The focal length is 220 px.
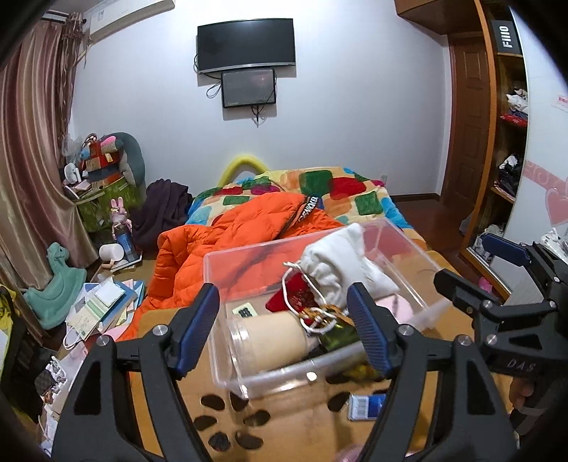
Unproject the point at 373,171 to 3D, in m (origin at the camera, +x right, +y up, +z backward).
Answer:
(0.859, 0.553, -1.922)

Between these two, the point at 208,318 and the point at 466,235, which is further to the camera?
the point at 466,235

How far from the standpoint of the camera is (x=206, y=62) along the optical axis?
3.838ft

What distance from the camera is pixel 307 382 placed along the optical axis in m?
0.18

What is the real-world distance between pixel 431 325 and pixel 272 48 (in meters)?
1.78

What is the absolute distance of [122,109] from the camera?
1215 mm

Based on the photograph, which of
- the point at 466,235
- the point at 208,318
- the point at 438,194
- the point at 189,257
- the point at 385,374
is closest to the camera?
the point at 385,374

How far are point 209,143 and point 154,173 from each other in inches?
21.40

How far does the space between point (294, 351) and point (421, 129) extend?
2.36m

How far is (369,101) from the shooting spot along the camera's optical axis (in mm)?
1548

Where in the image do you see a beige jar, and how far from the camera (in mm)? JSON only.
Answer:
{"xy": [273, 337], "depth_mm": 172}

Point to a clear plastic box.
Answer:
(248, 382)

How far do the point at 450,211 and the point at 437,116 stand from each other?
105.7 centimetres

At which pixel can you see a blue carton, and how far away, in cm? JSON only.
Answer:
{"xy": [365, 406], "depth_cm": 14.7}

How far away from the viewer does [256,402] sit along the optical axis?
0.17m

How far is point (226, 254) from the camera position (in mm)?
250

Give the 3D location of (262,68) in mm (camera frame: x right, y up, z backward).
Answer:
(-158, 1169, -1270)

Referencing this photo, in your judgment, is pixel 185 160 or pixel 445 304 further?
pixel 185 160

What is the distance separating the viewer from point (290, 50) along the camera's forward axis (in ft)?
4.01

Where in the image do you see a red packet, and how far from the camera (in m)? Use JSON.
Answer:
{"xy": [294, 295], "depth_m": 0.239}

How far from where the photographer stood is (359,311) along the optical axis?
9.7 cm

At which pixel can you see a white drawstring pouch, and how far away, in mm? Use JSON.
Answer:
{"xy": [340, 267], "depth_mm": 213}

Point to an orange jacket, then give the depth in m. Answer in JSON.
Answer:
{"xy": [227, 242], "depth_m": 0.355}
